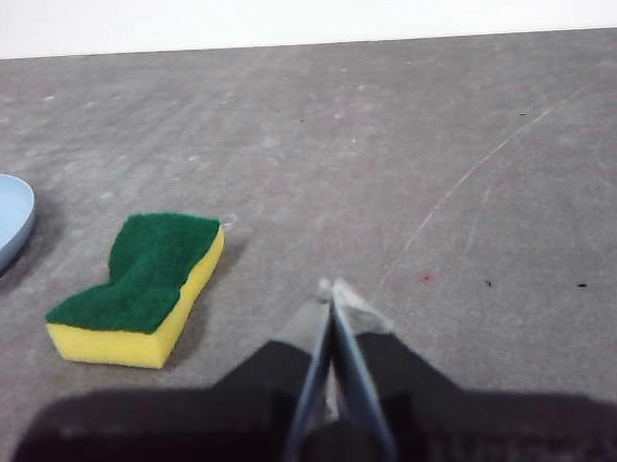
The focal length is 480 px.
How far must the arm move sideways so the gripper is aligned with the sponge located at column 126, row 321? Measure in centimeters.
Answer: 10.6 centimeters left
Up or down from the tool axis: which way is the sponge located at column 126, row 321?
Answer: down
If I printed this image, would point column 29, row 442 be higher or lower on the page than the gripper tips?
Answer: lower
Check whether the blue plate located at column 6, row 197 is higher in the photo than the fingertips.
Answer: yes
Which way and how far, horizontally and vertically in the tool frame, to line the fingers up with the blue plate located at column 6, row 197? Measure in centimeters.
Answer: 27.0 centimeters left, 7.1 centimeters down
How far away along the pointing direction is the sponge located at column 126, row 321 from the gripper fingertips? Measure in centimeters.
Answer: 9.8 centimeters
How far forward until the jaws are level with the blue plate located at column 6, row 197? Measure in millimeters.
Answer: 265 millimeters
